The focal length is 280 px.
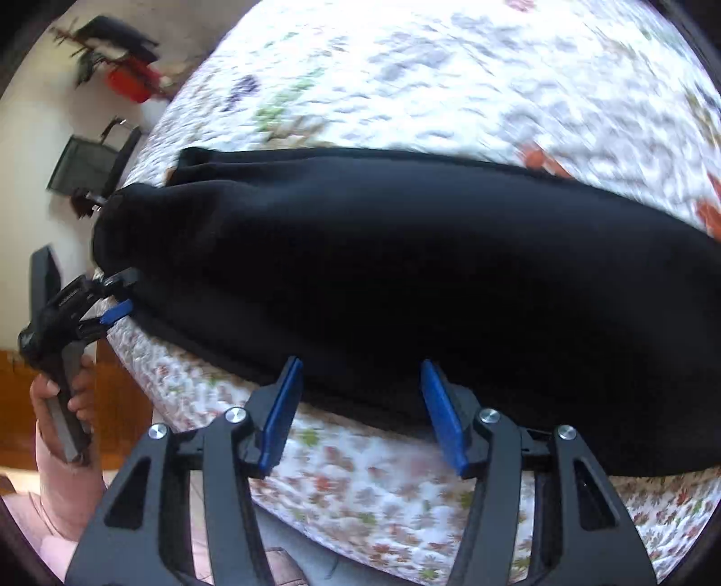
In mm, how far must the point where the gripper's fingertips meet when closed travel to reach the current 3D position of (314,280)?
51

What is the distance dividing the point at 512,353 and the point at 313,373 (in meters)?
0.100

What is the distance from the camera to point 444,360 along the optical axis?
0.117 meters

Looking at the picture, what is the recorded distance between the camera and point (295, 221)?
13.5cm

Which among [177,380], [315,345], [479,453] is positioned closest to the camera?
[479,453]

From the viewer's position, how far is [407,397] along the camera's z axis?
0.124 meters

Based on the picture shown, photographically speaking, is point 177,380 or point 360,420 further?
point 177,380

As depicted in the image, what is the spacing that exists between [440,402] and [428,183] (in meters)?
0.093

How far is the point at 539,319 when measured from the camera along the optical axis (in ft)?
0.319

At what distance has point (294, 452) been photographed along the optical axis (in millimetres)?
145

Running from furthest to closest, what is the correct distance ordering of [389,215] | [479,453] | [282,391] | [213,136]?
1. [213,136]
2. [389,215]
3. [282,391]
4. [479,453]

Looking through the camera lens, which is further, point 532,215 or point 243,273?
point 243,273

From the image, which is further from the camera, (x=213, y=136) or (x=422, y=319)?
(x=213, y=136)

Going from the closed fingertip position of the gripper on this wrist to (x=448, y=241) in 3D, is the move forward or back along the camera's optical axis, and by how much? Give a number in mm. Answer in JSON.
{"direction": "back", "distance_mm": 21}

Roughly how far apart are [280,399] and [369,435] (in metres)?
0.066

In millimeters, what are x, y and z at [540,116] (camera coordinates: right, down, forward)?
(107, -108, 114)

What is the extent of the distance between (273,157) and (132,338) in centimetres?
28.8

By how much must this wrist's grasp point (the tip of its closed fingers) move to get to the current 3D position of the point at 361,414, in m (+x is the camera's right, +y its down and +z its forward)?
(-0.002, 0.025, 0.005)

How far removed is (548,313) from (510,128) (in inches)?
4.26

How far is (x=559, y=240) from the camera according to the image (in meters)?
0.092

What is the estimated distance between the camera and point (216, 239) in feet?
0.526

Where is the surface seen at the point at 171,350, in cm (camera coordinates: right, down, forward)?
(-18.3, 5.2, 21.6)

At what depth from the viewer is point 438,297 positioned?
0.372 feet

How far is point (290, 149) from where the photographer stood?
191mm

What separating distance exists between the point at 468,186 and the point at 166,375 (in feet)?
0.948

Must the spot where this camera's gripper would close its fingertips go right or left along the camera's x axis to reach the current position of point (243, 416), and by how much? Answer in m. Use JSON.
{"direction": "left", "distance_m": 0.037}

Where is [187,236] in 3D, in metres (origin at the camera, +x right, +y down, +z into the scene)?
(-0.134, -0.046, 0.179)
